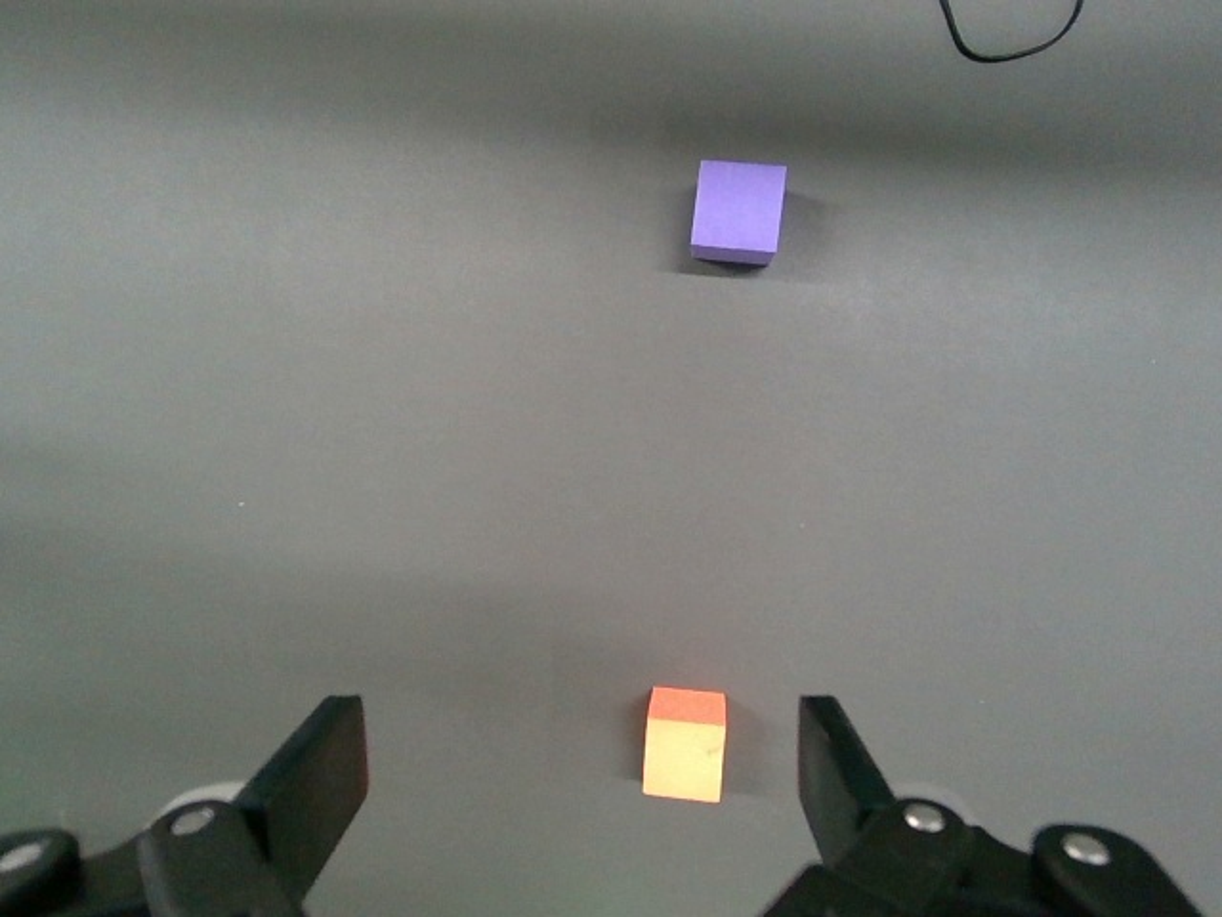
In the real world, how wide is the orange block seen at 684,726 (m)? approximately 0.060m
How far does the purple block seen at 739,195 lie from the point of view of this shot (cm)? approximately 52.6cm
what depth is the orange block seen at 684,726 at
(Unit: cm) approximately 56.6cm
